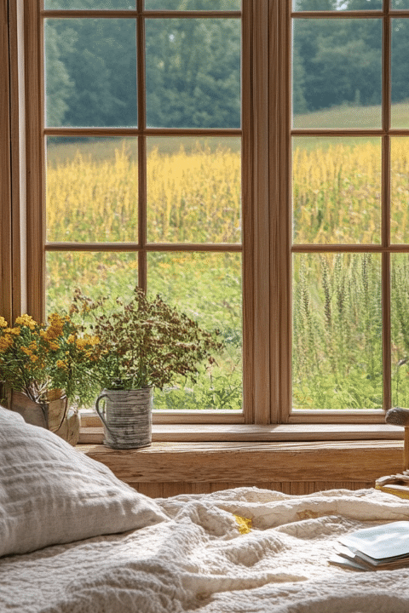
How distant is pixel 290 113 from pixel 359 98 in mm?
256

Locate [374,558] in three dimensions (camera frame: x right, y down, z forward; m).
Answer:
(0.34, 0.50, 1.80)

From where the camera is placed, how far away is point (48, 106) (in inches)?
127

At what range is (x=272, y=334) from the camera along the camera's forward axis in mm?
3197

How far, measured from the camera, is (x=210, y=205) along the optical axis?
3.20 meters

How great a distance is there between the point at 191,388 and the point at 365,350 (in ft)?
2.11

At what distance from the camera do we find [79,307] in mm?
3230

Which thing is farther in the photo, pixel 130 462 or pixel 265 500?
pixel 130 462

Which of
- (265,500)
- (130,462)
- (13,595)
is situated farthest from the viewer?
(130,462)

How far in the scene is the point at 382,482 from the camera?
8.94 feet

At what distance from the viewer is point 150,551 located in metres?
1.86

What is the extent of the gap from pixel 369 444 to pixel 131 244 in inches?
42.9

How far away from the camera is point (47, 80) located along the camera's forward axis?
323 centimetres

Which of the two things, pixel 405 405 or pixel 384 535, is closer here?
pixel 384 535

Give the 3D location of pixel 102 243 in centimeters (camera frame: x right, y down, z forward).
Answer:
(-37, -23, 324)

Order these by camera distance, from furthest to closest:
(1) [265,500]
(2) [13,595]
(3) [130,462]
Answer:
(3) [130,462] > (1) [265,500] > (2) [13,595]

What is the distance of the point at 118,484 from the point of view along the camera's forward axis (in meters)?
2.17

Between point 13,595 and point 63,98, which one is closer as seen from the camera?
point 13,595

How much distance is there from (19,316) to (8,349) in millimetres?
247

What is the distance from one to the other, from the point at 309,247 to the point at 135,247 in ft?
2.05

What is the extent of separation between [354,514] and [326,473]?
91 cm

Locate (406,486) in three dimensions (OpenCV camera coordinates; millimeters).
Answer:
(608, 540, 2702)

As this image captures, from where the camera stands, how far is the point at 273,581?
5.82 ft
